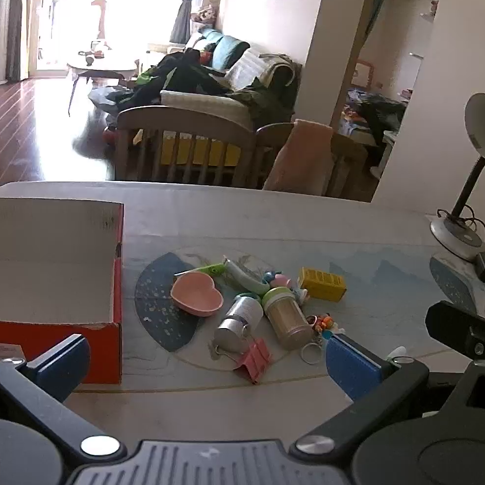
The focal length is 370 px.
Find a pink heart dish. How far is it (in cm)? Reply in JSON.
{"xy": [196, 294], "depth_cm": 51.4}
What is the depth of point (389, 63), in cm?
437.1
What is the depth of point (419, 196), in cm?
125.2
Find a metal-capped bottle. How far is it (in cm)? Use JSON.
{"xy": [237, 320], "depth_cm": 45.8}
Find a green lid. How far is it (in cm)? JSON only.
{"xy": [277, 295], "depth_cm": 50.2}
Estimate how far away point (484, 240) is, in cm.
92.3
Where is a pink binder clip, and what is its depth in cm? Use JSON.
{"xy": [253, 359], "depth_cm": 43.7}
